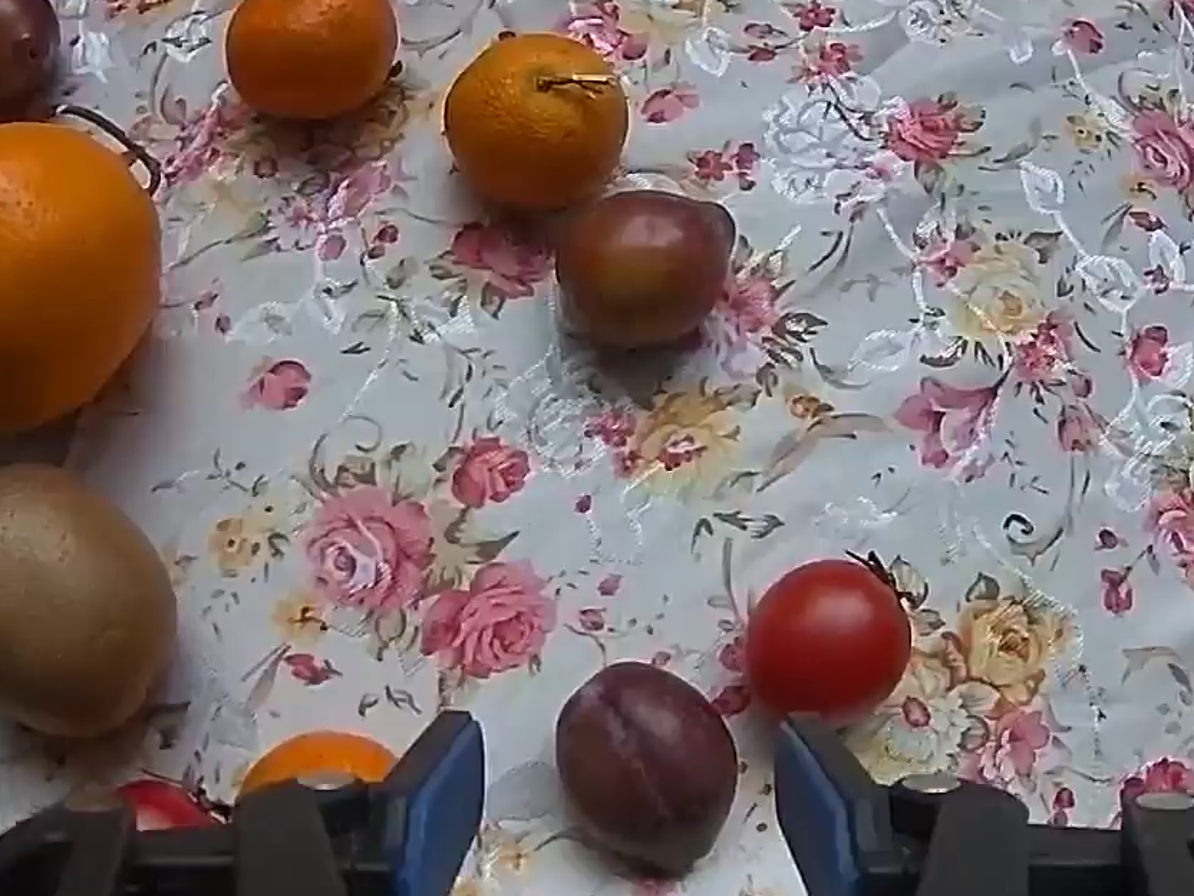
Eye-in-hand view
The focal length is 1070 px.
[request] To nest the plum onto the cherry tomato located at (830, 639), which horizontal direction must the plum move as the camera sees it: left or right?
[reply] Right.
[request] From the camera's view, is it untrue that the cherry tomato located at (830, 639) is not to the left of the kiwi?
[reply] No.
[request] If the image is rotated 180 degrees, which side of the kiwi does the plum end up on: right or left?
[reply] Left.
